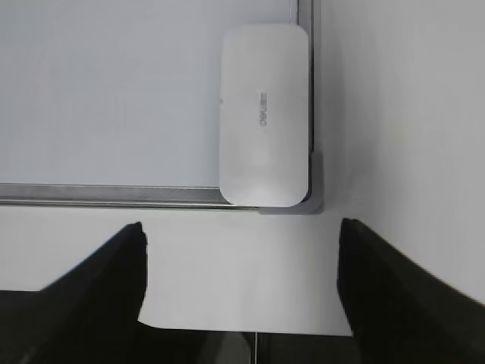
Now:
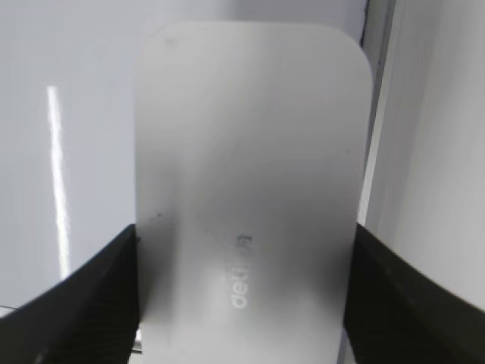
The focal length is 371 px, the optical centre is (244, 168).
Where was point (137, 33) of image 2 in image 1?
out of view
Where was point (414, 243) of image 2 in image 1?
[362, 96]
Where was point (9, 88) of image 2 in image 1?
[49, 12]
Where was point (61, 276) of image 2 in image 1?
[70, 167]
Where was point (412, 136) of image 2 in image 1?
[344, 13]
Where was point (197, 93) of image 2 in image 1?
out of view
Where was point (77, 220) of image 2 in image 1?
[90, 111]
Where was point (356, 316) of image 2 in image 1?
on the gripper
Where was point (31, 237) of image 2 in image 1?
[48, 132]
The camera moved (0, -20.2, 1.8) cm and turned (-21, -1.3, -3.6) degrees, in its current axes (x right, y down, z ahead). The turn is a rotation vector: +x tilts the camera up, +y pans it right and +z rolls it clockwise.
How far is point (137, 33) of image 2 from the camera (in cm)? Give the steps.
Match in image 1: out of view, so can't triangulate
Depth by eye ≈ 22.0 cm
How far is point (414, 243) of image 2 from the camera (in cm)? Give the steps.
Match in image 1: (362, 96)
Lens distortion: small
Corrected for the turn = (362, 96) rotated by (21, 1.3, 3.6) degrees = (400, -55)
Shift in y = -55 - 243 = -298 px
Pixels from centre = -55 - 168 = -223 px
Depth = (focal length · move down - pixels from centre · move ahead) / shift = (371 · (-20.2) - (-223) · 1.8) / (-298) = (-7494.2 - (-401.4)) / (-298) = -7092.8 / (-298) = 23.8 cm
